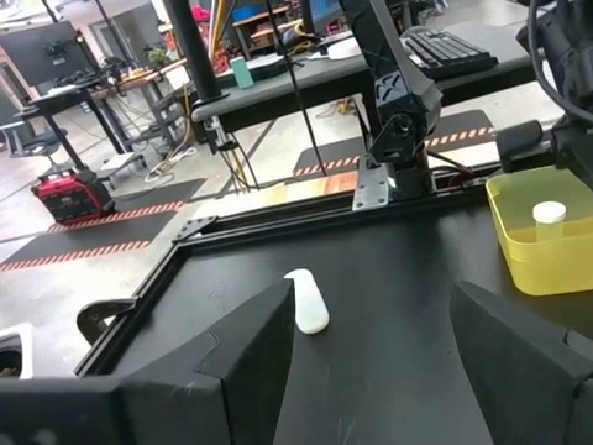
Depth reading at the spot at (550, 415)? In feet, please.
0.2
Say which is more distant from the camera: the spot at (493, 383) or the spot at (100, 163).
spot at (100, 163)
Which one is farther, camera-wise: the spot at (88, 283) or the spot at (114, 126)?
spot at (114, 126)
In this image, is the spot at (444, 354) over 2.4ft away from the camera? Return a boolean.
False
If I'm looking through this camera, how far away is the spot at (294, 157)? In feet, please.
10.5
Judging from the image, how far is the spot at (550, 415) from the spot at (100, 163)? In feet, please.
15.2
